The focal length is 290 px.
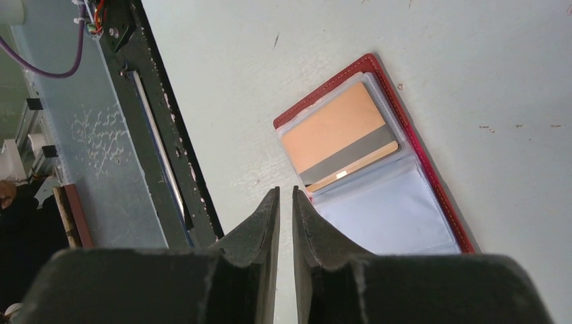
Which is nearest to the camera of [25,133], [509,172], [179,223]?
[509,172]

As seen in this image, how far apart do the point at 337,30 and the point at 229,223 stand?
233 millimetres

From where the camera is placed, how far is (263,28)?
0.259m

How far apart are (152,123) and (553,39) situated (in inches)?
16.17

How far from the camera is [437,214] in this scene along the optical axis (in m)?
0.190

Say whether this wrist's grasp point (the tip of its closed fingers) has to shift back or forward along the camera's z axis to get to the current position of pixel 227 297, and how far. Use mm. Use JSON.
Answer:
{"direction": "back", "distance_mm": 112}

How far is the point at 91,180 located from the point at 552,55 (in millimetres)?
692

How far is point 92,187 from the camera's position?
0.583 m

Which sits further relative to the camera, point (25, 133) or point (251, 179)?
point (25, 133)

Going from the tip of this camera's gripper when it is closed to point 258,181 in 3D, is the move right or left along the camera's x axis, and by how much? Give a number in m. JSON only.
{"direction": "left", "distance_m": 0.029}

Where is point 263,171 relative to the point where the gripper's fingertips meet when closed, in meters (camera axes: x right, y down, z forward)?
(-0.023, -0.008, 0.141)

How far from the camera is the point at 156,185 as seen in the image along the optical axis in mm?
417

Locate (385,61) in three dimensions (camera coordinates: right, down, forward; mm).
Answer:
(67, -69, 200)

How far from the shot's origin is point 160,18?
0.351 m

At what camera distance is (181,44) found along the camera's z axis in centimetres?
33.4

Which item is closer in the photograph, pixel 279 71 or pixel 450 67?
pixel 450 67

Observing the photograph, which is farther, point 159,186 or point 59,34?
point 59,34

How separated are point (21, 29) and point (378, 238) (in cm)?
92.7

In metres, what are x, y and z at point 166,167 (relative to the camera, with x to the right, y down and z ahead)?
(-0.167, 0.008, 0.397)

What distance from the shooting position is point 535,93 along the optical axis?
0.155 metres

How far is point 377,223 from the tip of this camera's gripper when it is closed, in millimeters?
98

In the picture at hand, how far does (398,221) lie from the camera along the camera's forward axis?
0.670 ft

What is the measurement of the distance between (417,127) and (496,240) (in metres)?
0.085

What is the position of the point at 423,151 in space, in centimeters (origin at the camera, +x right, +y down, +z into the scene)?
(9.1, -0.7, 19.5)

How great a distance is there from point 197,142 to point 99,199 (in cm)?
35.9

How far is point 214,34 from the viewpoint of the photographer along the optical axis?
0.298m

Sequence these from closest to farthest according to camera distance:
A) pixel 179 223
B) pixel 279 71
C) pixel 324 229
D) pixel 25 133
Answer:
pixel 324 229, pixel 279 71, pixel 179 223, pixel 25 133
